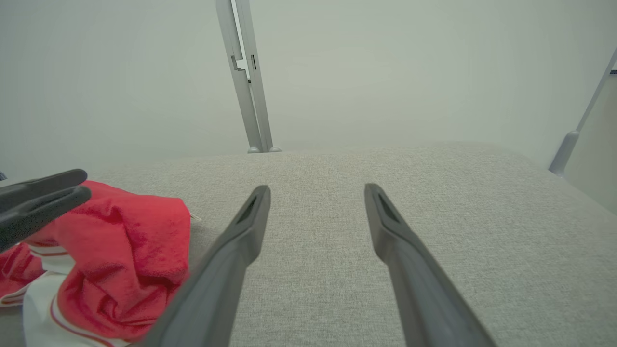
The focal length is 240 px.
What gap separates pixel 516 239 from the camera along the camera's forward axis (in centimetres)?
22.4

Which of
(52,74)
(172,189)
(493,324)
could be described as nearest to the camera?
(493,324)

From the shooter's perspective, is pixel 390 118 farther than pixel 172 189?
Yes

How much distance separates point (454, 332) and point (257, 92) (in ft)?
2.236

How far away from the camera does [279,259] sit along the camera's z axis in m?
0.225

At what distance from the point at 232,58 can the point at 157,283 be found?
587mm

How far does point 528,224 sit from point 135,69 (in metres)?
0.869

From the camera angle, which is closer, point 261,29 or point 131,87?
point 261,29

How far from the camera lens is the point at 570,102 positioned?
64.3cm

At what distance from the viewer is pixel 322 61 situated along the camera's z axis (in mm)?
610

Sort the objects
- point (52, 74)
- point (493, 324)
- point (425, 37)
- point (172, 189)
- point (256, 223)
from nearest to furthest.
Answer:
point (256, 223), point (493, 324), point (172, 189), point (425, 37), point (52, 74)

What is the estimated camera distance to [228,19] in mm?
572

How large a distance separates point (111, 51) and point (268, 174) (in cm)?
61.7

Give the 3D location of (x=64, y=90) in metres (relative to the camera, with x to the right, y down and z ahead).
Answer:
(-0.713, -0.239, 0.662)

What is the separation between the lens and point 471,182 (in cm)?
30.9

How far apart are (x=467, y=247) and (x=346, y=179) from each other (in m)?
0.158

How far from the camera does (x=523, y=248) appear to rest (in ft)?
0.706

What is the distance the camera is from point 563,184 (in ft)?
0.968

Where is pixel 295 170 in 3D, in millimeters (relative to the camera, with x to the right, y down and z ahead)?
(-20, -3, 366)

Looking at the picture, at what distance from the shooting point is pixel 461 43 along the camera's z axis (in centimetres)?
57.9

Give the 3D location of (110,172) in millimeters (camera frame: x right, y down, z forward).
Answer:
(-350, 1, 412)

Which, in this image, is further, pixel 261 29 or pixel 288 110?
pixel 288 110

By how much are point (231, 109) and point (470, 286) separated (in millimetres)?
673
